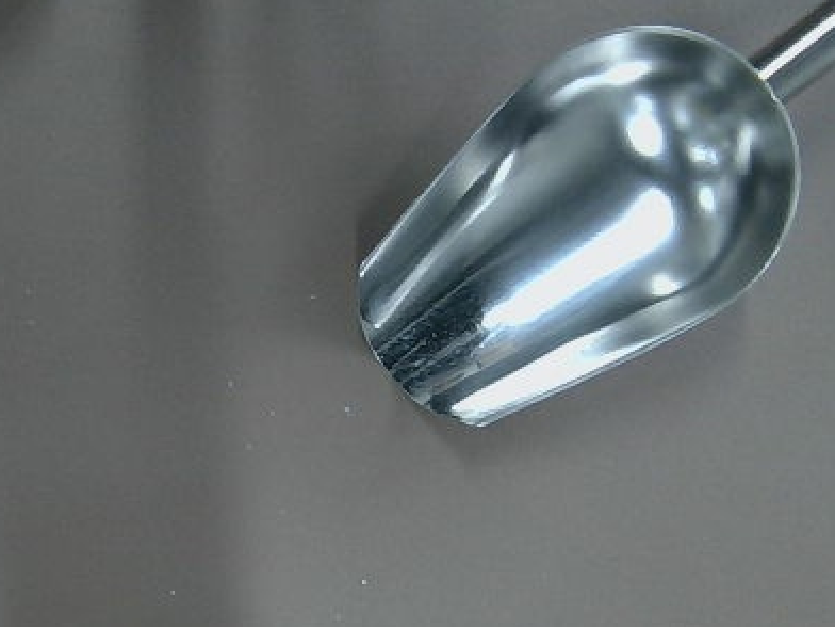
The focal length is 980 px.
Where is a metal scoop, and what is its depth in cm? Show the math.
Position in the image: (586, 222)
Edges: (616, 31), (745, 288)
Apparent size = √((745 - 616)² + (288 - 31)²) = 288 px
Physical size ≈ 9.2 cm
Distance from the camera = focal length × physical size / apparent size = 980 × 9.2 / 288 = 31.3 cm
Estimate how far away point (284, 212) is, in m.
0.36
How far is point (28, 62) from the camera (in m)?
0.36
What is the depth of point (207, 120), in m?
0.36
